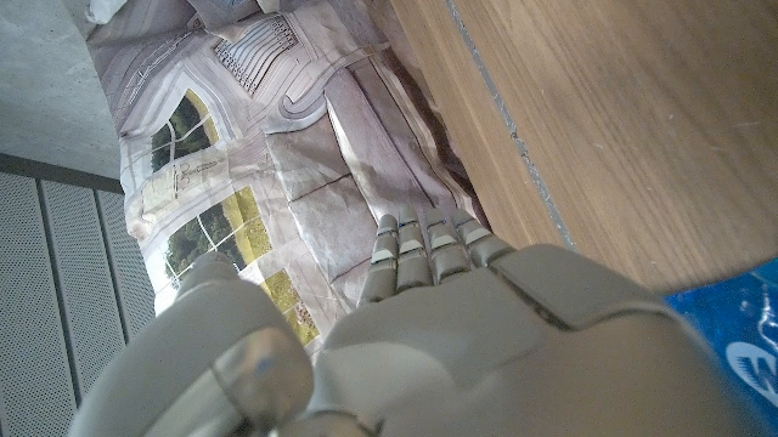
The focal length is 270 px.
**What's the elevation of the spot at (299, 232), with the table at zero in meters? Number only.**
0.356

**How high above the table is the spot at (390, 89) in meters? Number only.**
0.079

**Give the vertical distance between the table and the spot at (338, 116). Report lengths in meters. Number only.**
0.204

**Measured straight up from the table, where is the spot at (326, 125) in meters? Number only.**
0.241

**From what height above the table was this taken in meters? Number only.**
0.139

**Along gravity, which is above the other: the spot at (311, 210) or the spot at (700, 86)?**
spot at (311, 210)

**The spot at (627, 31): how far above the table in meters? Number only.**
0.000

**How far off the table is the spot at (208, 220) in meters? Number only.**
0.535

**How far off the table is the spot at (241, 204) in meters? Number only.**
0.456

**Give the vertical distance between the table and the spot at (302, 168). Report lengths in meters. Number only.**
0.318

